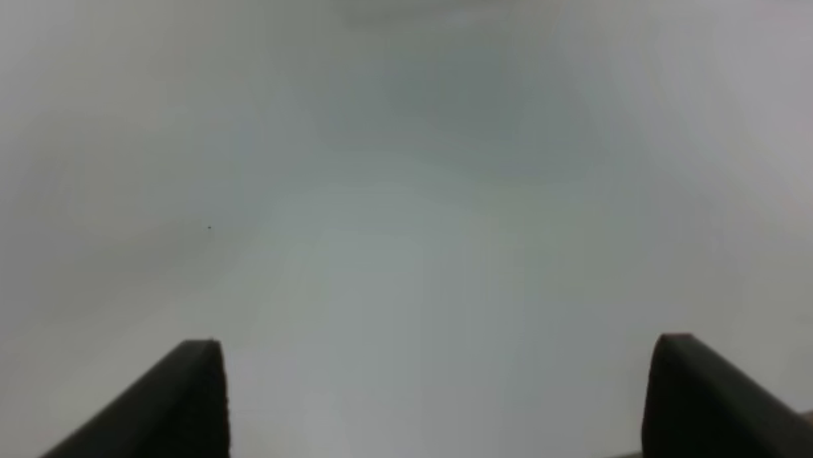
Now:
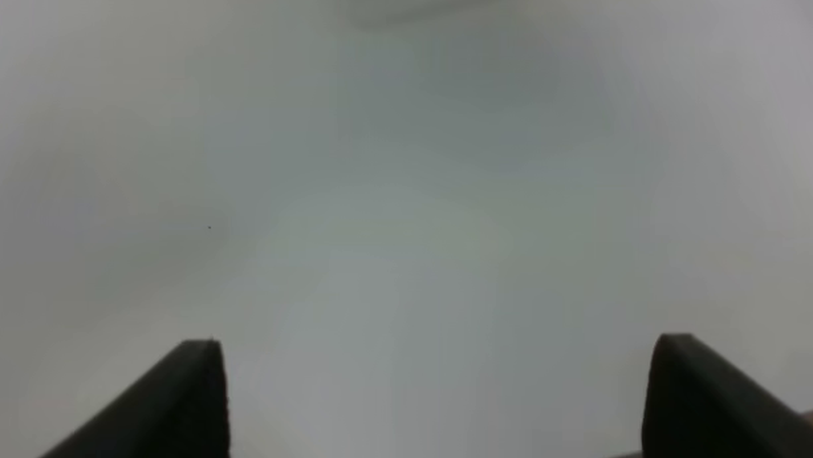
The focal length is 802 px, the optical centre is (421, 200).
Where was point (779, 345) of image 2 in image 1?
[778, 346]
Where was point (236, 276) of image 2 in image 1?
[236, 275]
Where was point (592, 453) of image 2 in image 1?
[592, 453]
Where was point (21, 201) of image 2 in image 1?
[19, 198]
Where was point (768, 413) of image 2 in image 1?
on the gripper
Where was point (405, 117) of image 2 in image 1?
[405, 116]
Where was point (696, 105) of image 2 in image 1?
[696, 105]
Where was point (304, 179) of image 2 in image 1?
[304, 178]
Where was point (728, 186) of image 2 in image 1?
[728, 186]
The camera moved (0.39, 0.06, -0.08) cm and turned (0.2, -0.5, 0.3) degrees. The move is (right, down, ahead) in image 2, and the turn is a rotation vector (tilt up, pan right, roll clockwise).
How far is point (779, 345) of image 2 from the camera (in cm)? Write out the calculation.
Match in image 1: (778, 346)
Lens distortion: small
With the camera's turn undone = (778, 346) rotated by (-0.2, 0.5, -0.3) degrees = (787, 348)
Shift in x = 787 − 779 = 8 px, too small to triangulate
Estimated depth ≈ 38.5 cm
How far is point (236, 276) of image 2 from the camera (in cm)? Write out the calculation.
Match in image 1: (236, 275)
Lens distortion: small
With the camera's turn undone = (236, 275) rotated by (-0.2, 0.5, -0.3) degrees = (244, 279)
Shift in x = 244 − 236 = 8 px, too small to triangulate
Estimated depth ≈ 39.5 cm
